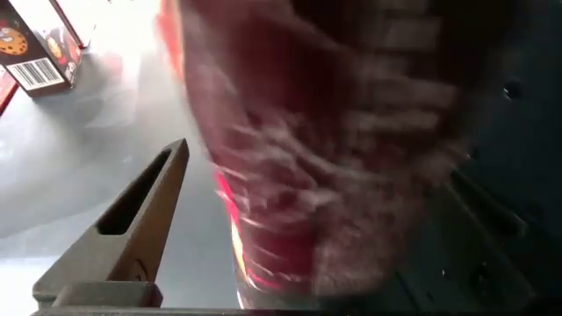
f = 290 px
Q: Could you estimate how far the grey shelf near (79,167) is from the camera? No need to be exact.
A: ~25 cm.
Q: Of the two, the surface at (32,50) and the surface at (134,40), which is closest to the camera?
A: The surface at (32,50).
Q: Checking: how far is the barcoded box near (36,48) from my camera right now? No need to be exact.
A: ~29 cm.
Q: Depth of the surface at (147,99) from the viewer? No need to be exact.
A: ~30 cm.
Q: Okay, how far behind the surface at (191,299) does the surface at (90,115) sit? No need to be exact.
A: ~12 cm.
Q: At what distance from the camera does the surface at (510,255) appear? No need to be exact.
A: ~7 cm.
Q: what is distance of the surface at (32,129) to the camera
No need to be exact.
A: ~28 cm.
